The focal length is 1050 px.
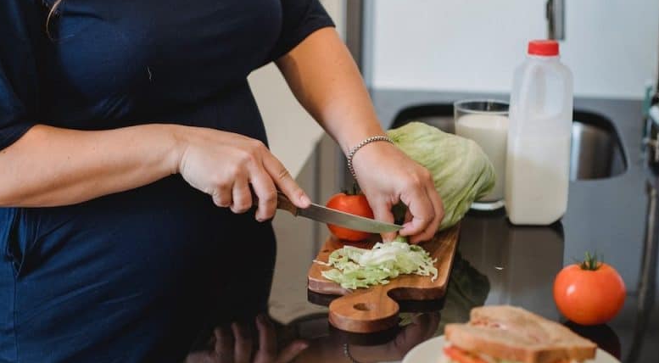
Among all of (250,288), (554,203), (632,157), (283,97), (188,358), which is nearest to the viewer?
(188,358)

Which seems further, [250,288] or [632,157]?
[632,157]

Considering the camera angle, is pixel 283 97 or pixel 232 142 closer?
pixel 232 142

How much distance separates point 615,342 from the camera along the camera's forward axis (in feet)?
3.78

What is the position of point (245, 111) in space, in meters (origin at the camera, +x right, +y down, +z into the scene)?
(-0.12, -0.10, 1.47)

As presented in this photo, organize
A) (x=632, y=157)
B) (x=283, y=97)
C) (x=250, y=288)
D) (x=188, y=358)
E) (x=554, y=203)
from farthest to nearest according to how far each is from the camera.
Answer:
(x=283, y=97), (x=632, y=157), (x=554, y=203), (x=250, y=288), (x=188, y=358)

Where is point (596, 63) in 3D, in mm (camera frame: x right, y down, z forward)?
(655, -290, 2553)

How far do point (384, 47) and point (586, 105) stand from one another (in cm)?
55

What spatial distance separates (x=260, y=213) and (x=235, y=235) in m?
0.23

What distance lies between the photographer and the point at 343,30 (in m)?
2.67

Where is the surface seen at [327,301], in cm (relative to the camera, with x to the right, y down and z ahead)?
(0, 15, 127)

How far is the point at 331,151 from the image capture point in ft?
6.73

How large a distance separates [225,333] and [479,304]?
0.32m

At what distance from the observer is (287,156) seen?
3.44 metres

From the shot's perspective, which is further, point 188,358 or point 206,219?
point 206,219

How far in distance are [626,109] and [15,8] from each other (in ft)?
5.31

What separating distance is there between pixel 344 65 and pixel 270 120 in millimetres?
1785

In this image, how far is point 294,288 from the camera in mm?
1321

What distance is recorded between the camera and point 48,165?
3.89ft

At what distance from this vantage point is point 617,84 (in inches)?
101

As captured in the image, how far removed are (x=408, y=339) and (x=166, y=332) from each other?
29cm

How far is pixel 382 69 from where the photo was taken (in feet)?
8.80

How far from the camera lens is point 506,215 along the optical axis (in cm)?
165
